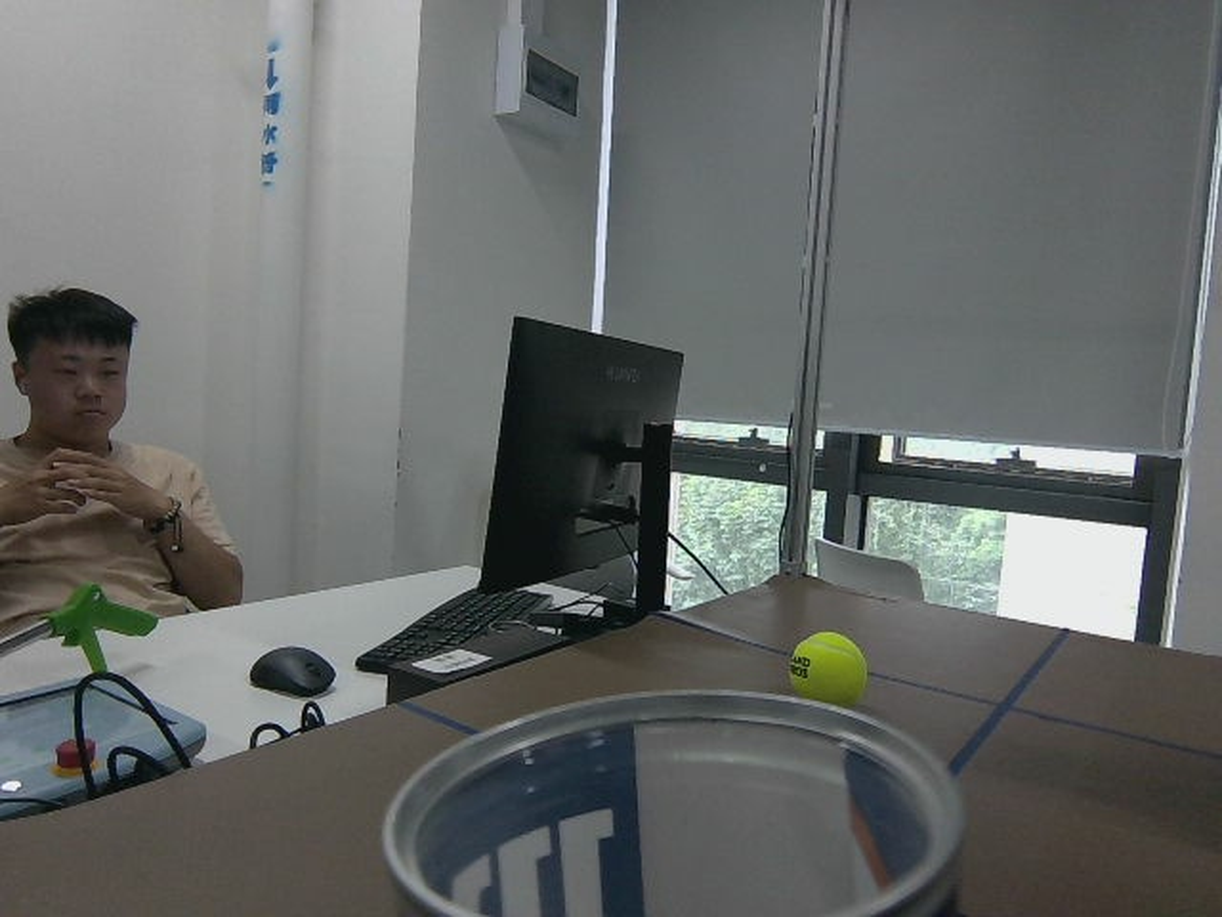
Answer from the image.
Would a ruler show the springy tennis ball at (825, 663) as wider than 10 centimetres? no
